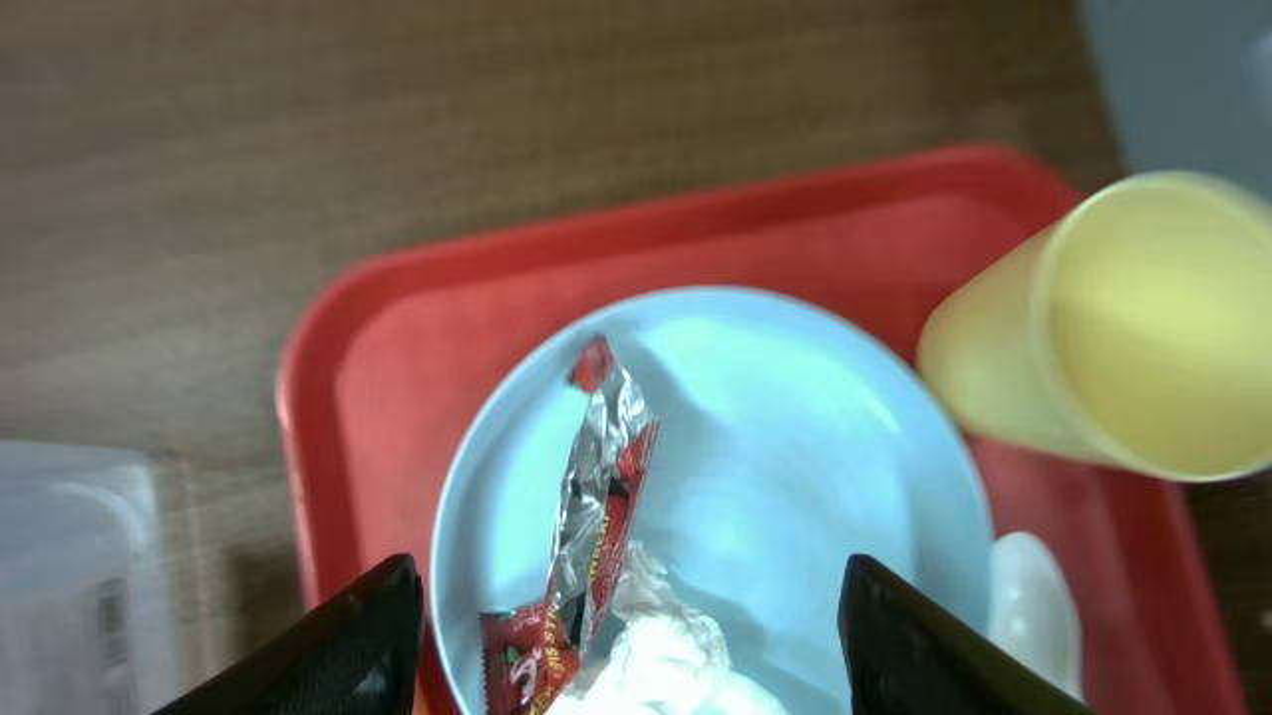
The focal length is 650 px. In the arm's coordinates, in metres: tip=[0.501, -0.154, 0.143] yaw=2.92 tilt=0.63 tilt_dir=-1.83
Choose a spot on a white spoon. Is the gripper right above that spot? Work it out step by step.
White spoon: pixel (1036, 628)
Where the gripper would land: (625, 531)
Offset right in the image: about 0.143 m
Offset up in the image: about -0.037 m
Image right, in the arm's axes = (cos(yaw), sin(yaw)) = (cos(2.92), sin(2.92)) = (-0.976, 0.220)
Image up, in the arm's axes = (-sin(yaw), cos(yaw)) = (-0.220, -0.976)
Move = offset right * image right + offset up * image up = 0.143 * (-0.976, 0.220) + (-0.037) * (-0.220, -0.976) = (-0.131, 0.068) m
Target = tip + move = (0.501, -0.154) + (-0.131, 0.068) = (0.370, -0.086) m
Distance to move = sqrt((-0.131)^2 + 0.068^2) = 0.148 m
Lined up (within 0.02 m)? 0.148 >= 0.02, so no
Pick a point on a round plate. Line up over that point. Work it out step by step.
Round plate: pixel (809, 469)
Where the gripper would land: (625, 531)
Offset right in the image: about 0.067 m
Offset up in the image: about 0.018 m
Image right, in the arm's axes = (cos(yaw), sin(yaw)) = (cos(2.92), sin(2.92)) = (-0.976, 0.220)
Image up, in the arm's axes = (-sin(yaw), cos(yaw)) = (-0.220, -0.976)
Move = offset right * image right + offset up * image up = 0.067 * (-0.976, 0.220) + 0.018 * (-0.220, -0.976) = (-0.069, -0.003) m
Target = tip + move = (0.501, -0.154) + (-0.069, -0.003) = (0.432, -0.157) m
Distance to move = sqrt((-0.069)^2 + (-0.003)^2) = 0.069 m
Already lined up (within 0.02 m)? 0.069 >= 0.02, so no
